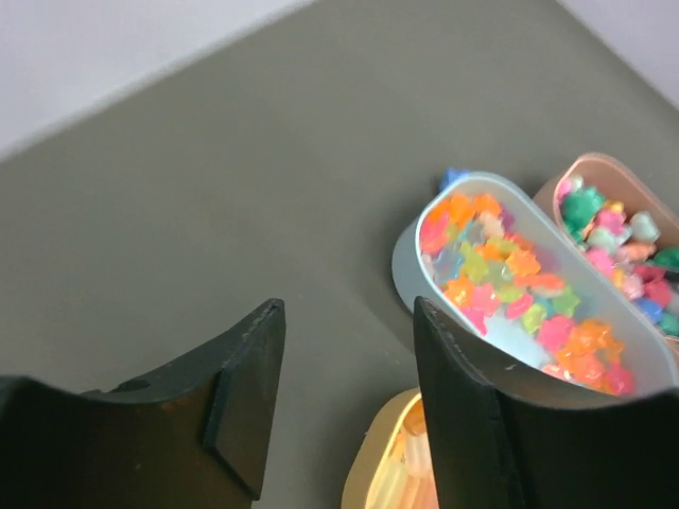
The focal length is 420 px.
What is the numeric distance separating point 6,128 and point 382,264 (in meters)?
0.225

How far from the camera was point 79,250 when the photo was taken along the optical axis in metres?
0.216

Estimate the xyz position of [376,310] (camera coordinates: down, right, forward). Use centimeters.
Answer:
(3.4, 1.9, 25.5)

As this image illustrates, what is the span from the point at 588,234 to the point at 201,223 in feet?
0.913

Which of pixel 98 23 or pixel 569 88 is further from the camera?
pixel 569 88

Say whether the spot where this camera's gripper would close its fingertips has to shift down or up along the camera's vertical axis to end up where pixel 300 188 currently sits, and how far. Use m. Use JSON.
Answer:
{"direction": "up", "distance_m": 0.063}

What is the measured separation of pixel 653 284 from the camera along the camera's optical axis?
31.7 centimetres

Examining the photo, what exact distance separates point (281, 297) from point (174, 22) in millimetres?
188

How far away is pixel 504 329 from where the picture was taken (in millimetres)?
261

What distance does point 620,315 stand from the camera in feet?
0.905

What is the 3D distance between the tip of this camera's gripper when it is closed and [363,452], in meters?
0.103

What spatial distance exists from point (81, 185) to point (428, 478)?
9.57 inches

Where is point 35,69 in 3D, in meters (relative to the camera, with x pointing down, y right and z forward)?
(-0.096, -0.159, 0.211)

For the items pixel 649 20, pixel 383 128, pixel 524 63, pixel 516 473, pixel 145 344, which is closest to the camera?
pixel 516 473

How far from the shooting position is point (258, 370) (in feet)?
0.352

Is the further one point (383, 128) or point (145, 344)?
point (383, 128)

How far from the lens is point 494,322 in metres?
0.261

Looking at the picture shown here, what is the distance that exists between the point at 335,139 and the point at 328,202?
5.2 cm

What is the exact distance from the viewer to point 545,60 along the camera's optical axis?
41.3 centimetres

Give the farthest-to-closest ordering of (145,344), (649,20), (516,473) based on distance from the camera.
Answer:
(649,20), (145,344), (516,473)

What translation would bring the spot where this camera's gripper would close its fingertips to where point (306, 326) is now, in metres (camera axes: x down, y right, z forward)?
(0.022, -0.023, 0.089)

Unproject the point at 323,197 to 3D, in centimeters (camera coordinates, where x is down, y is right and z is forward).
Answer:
(-3.8, -1.4, 27.3)

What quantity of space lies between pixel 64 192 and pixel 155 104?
0.259ft

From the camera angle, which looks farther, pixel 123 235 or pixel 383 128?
pixel 383 128

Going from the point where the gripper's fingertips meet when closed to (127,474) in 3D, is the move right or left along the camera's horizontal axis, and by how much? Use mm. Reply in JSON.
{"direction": "left", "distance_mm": 29}

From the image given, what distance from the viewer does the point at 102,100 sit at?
0.252 metres

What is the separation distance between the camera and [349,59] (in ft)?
1.073
